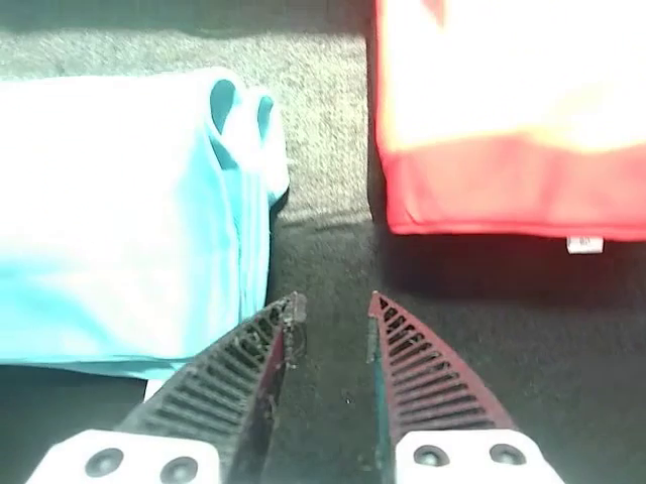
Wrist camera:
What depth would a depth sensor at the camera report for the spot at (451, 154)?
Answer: 18.5cm.
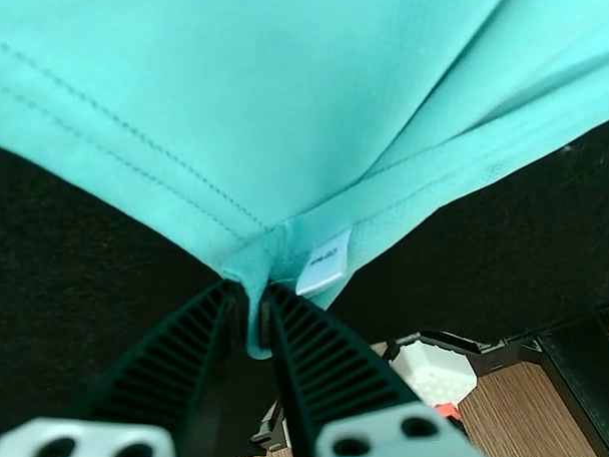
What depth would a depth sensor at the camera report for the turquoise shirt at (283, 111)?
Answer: 11.8cm.
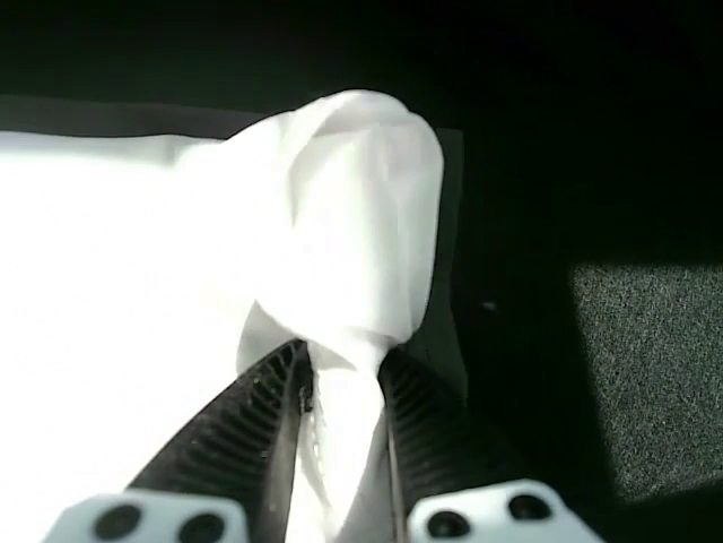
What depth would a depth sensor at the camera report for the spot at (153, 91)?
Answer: 18.1cm.
